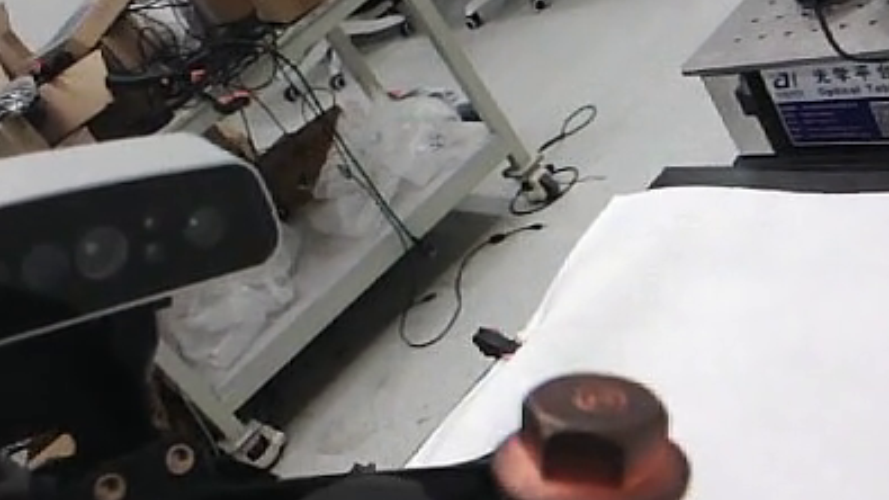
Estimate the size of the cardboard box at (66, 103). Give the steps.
Actual size ≈ 14.8 cm
Edges: (37, 124), (104, 78)
Size in the image = √((104 - 37)² + (124 - 78)²) = 81 px
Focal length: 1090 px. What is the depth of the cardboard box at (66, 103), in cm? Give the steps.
Distance = focal length · actual size / size in the image = 1090 · 14.8 / 81 = 199.2 cm
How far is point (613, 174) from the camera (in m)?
2.394
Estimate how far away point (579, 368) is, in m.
0.674
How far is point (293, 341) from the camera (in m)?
2.255
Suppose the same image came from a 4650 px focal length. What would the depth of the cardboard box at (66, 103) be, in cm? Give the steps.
Distance = focal length · actual size / size in the image = 4650 · 14.8 / 81 = 849.6 cm
